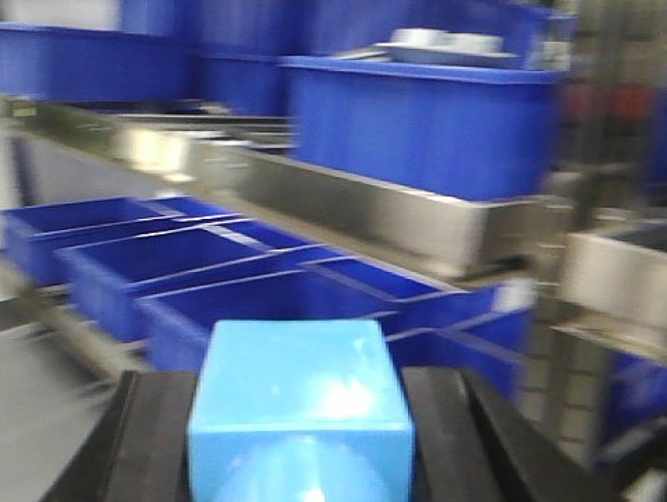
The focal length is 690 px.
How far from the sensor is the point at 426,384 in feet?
0.369

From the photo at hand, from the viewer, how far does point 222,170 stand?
1005mm

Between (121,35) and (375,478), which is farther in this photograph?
(121,35)

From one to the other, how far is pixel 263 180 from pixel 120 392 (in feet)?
2.809

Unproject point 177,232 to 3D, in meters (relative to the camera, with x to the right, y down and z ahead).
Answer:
(-0.440, -0.052, 1.930)

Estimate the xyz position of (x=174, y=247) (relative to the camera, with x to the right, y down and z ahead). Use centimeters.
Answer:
(-44.9, -0.9, 193.6)

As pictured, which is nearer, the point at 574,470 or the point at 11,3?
the point at 574,470

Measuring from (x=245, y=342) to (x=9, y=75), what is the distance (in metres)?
1.961

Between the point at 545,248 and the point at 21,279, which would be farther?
the point at 21,279

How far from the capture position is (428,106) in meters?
0.824

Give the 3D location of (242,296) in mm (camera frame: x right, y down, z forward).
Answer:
(-195, 98, 1484)

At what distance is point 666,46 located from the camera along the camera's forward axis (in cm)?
75.7

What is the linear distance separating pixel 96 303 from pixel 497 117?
1.149 meters

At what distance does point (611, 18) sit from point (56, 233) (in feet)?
5.545

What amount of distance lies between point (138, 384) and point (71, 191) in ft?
8.709

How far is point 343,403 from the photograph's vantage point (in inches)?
4.02

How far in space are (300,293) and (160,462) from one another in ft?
4.804

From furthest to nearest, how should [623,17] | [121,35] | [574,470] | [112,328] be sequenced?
[121,35] > [112,328] > [623,17] > [574,470]

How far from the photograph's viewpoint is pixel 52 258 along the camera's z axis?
2.015m

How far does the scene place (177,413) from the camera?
0.336 feet

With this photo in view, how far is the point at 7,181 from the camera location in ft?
8.096

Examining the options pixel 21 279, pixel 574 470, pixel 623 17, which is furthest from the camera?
pixel 21 279

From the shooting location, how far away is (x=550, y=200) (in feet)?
2.650
